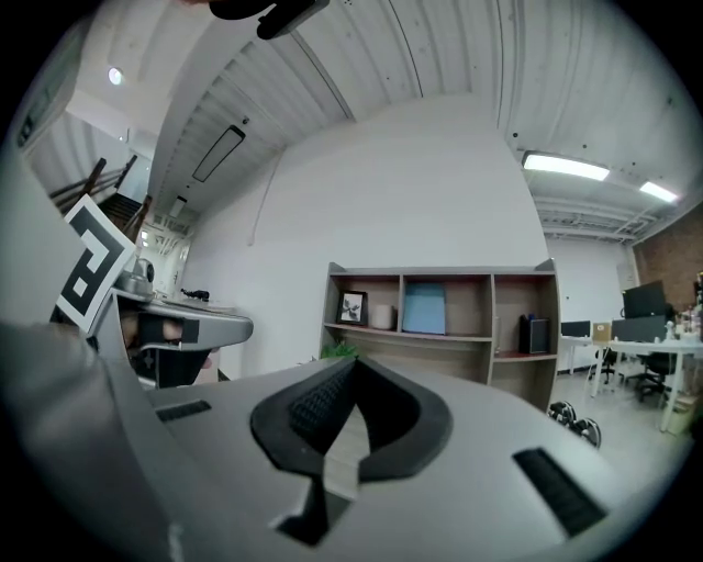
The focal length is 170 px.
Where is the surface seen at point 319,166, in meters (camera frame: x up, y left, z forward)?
(0.892, 0.302, 1.177)

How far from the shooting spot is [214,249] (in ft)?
5.922

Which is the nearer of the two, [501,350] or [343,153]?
[501,350]

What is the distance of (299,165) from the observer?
4.339 feet

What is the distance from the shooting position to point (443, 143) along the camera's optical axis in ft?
2.496

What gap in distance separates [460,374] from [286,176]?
1.923m

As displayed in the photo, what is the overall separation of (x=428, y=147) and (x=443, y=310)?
36.83 inches

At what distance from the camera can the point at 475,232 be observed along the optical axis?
614mm

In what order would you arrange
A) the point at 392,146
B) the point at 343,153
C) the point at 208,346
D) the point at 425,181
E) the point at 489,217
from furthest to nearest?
1. the point at 343,153
2. the point at 392,146
3. the point at 425,181
4. the point at 489,217
5. the point at 208,346

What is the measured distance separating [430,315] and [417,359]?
0.200 metres

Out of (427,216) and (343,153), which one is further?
(343,153)

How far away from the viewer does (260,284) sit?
1.140 metres

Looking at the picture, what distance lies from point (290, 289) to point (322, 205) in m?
0.583

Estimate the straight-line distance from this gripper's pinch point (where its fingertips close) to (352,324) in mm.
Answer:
618

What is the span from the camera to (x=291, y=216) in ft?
3.777

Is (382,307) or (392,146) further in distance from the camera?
(392,146)

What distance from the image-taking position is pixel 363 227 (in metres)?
0.859

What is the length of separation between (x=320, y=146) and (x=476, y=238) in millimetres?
1487

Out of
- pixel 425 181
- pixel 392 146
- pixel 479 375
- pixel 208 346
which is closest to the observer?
pixel 208 346

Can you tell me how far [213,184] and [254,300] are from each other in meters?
2.720

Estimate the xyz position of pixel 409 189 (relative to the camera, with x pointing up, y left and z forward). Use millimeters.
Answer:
(459, -280, 791)

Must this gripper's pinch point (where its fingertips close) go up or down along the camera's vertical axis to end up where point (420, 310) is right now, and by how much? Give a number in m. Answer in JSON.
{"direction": "down", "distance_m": 0.074}

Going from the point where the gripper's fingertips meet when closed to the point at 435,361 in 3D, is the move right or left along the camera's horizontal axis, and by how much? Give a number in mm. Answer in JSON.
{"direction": "right", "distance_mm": 321}

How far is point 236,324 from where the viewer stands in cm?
13.1

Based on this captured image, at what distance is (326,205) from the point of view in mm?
1015

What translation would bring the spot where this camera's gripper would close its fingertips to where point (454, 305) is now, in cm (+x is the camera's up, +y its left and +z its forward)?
(-6.5, -39.5, 48.6)

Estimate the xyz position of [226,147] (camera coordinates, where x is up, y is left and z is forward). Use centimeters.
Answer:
(132.8, 133.5, 117.4)
